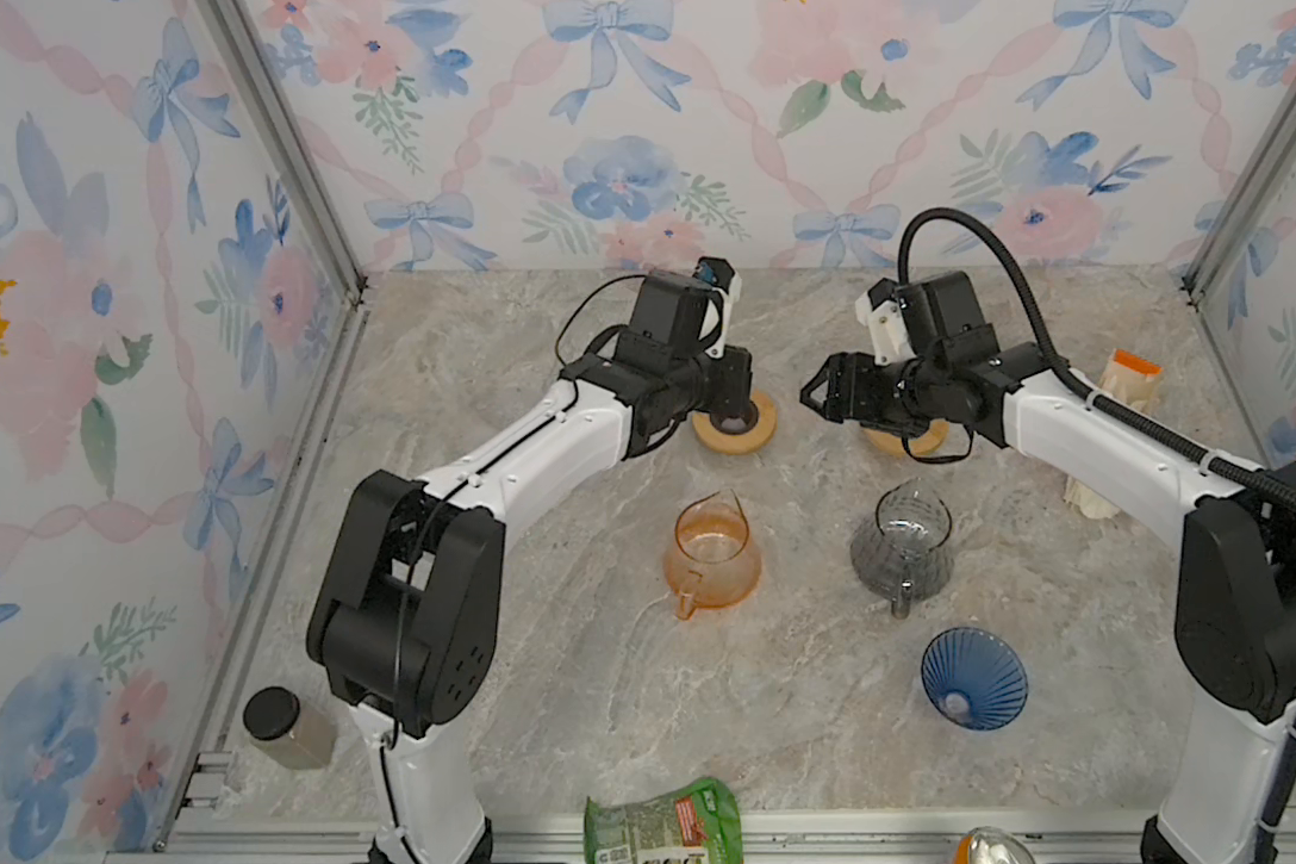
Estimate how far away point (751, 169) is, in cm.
113.3
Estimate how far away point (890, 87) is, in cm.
104.8
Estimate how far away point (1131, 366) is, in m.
0.989
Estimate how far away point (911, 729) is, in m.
0.855
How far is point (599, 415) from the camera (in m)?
0.649
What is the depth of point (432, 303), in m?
1.208
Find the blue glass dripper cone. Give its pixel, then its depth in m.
(971, 678), 0.844 m
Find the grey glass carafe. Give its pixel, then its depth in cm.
(899, 555), 88.3 cm
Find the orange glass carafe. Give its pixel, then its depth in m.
(714, 566), 0.951 m
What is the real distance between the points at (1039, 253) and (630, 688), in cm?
80.5
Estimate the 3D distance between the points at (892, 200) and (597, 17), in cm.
44.1
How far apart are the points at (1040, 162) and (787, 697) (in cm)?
72.3
